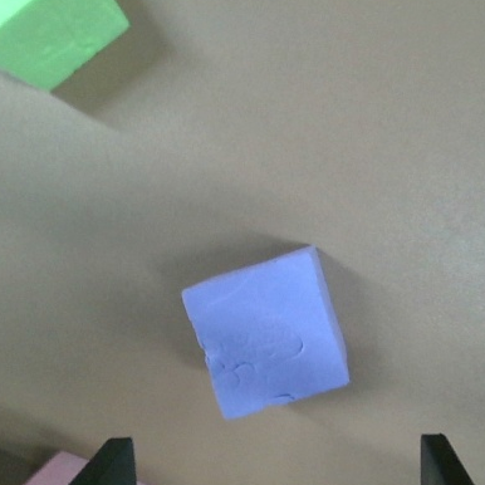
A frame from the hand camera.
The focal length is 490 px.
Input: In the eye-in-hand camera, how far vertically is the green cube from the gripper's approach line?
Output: Up 161 millimetres
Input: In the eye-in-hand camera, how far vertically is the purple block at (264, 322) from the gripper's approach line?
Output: Up 30 millimetres
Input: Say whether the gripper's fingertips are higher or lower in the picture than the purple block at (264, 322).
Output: Lower
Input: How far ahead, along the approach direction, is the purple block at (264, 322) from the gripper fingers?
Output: 48 millimetres
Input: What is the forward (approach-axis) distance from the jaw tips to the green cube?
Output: 67 millimetres
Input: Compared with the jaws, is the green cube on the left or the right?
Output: Left
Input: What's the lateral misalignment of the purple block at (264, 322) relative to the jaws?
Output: Left 8 millimetres
